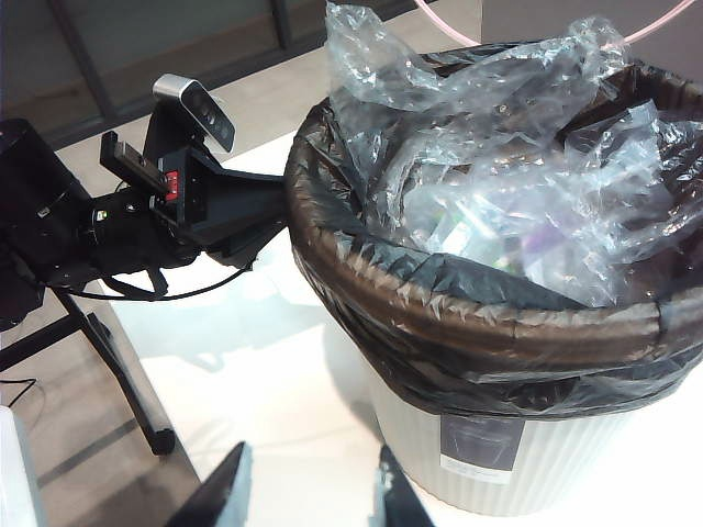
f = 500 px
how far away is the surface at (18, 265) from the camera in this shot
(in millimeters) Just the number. 321
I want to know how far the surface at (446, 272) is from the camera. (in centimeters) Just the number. 20.6
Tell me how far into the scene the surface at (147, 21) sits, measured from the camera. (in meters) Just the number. 2.481
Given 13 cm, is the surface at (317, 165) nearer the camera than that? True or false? false
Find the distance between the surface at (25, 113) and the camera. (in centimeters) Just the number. 237.4
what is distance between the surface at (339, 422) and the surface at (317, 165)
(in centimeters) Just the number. 25.3
